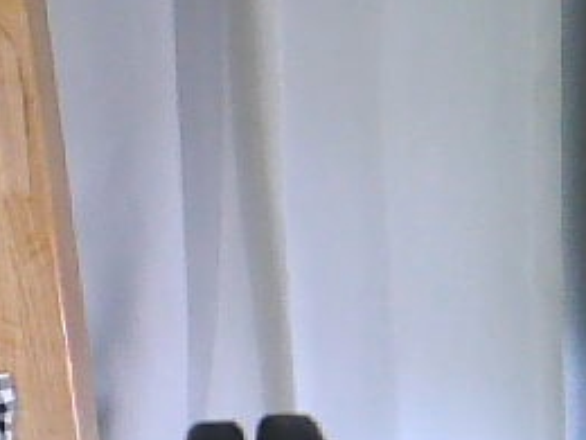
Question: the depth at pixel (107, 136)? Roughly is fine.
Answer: 0.89 meters

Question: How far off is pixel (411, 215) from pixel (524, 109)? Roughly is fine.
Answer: 0.12 meters

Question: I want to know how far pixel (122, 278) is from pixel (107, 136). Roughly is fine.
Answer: 0.12 meters

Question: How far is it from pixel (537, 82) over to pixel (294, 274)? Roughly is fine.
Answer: 0.25 meters

